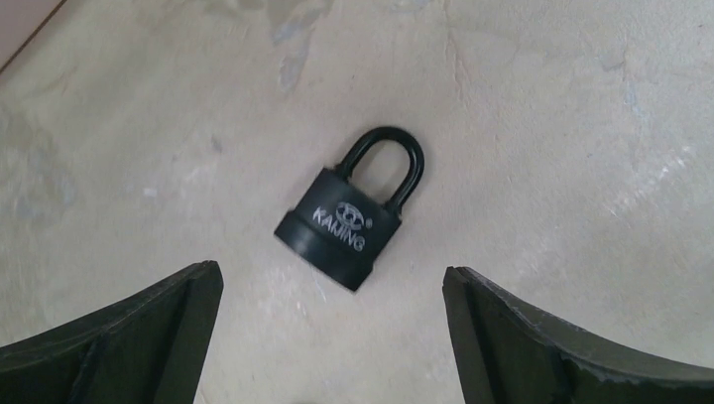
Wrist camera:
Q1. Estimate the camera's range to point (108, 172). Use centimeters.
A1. ~26.5 centimeters

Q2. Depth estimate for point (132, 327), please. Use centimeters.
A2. ~8.8 centimeters

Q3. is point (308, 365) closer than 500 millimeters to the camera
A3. yes

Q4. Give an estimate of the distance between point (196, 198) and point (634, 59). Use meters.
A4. ~0.260 meters

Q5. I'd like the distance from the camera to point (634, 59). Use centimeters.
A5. ~22.8 centimeters

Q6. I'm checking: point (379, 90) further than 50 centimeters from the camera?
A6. no

